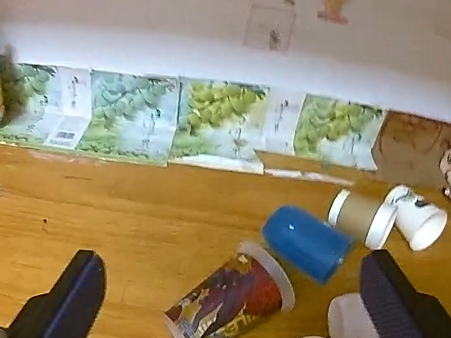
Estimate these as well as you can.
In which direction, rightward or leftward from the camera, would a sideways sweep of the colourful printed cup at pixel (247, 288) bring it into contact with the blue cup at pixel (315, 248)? Rightward
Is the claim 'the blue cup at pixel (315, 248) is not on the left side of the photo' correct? Yes
